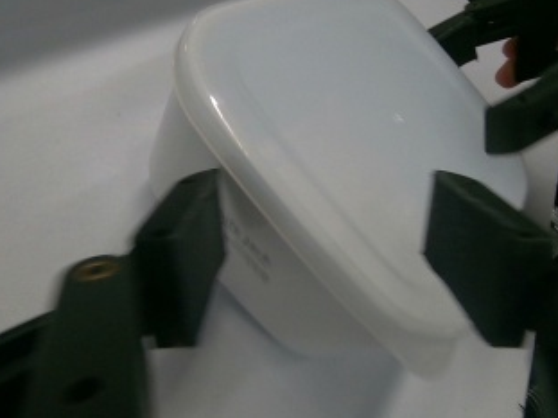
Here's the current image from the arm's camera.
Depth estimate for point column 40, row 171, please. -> 0.140 m
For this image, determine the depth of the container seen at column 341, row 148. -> 0.115 m
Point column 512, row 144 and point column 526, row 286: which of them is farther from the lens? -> point column 512, row 144
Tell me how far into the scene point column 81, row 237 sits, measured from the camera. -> 0.135 m
